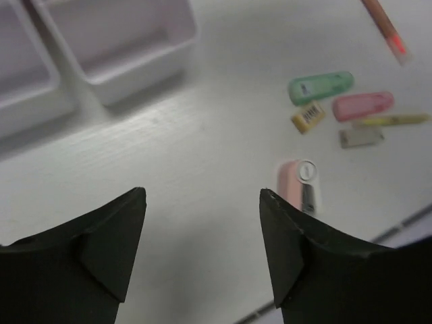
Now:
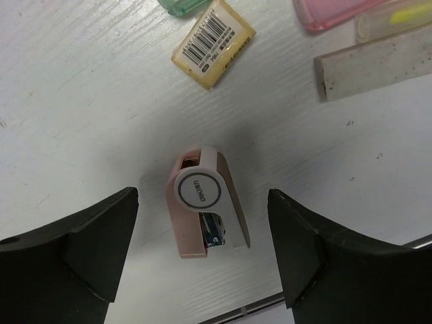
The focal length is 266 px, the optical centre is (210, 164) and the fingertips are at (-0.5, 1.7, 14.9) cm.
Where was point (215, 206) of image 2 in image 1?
[312, 180]
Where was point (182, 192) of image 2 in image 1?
[299, 170]
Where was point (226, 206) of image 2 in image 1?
[316, 180]
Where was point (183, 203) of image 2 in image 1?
[299, 176]
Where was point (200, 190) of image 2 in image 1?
[307, 170]
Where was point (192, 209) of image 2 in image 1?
[301, 181]
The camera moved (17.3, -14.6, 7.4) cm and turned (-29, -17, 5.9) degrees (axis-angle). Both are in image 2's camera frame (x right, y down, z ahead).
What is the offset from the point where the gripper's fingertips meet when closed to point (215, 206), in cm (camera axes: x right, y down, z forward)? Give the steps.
Same point in image 1: (312, 180)
Lens distortion: small
Corrected for the turn = (312, 180) rotated by (29, 17, -5.9) degrees = (435, 4)
Shift in x = 435 - 215 = 220 px
Pixels from centre = 435 - 210 = 225 px
Depth = (focal length * move right - pixels from centre * move ahead) / shift = (266 * 17.3 - 225 * 7.4) / 220 = (4601.8 - 1665) / 220 = 2936.8 / 220 = 13.3 cm
Right of the camera = (x - centre x) * depth / focal length = (215 - 210) * 13.3 / 266 = 0.2 cm
Down from the camera = (y - centre y) * depth / focal length = (206 - 164) * 13.3 / 266 = 2.1 cm
From the fingertips = (right, down, depth) - fingertips = (0.2, 2.1, 13.3) - (-0.5, 1.7, 14.9) = (0.7, 0.4, -1.6) cm
Is that point where the fingertips would close? yes
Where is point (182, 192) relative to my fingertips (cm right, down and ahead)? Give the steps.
Same point in image 1: (299, 170)
Lens distortion: small
Corrected for the turn = (299, 170) rotated by (29, 17, -5.9) degrees = (417, -8)
Shift in x = 417 - 182 = 235 px
Pixels from centre = 417 - 210 = 207 px
Depth = (focal length * move right - pixels from centre * move ahead) / shift = (266 * 17.3 - 207 * 7.4) / 235 = (4601.8 - 1531.8) / 235 = 3070 / 235 = 13.1 cm
Right of the camera = (x - centre x) * depth / focal length = (182 - 210) * 13.1 / 266 = -1.4 cm
Down from the camera = (y - centre y) * depth / focal length = (192 - 164) * 13.1 / 266 = 1.4 cm
From the fingertips = (right, down, depth) - fingertips = (-1.4, 1.4, 13.1) - (-0.5, 1.7, 14.9) = (-0.9, -0.3, -1.8) cm
Is that point where the fingertips would close? maybe
